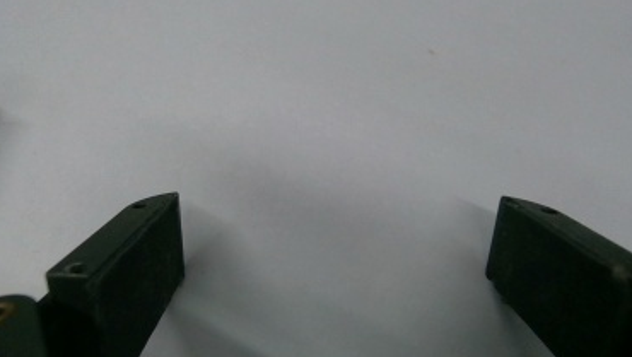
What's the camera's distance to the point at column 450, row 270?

about 0.100 meters

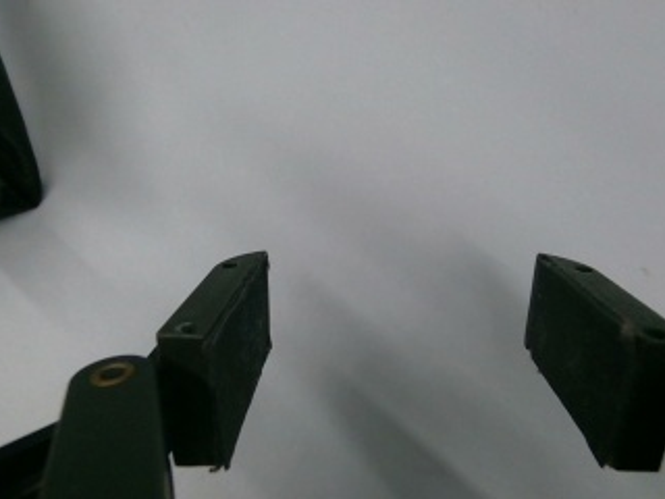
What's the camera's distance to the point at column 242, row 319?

about 0.081 meters

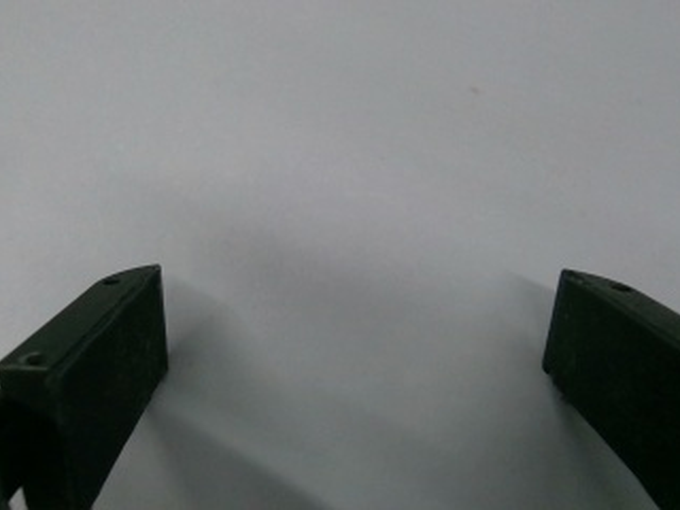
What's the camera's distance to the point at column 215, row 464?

about 0.087 meters

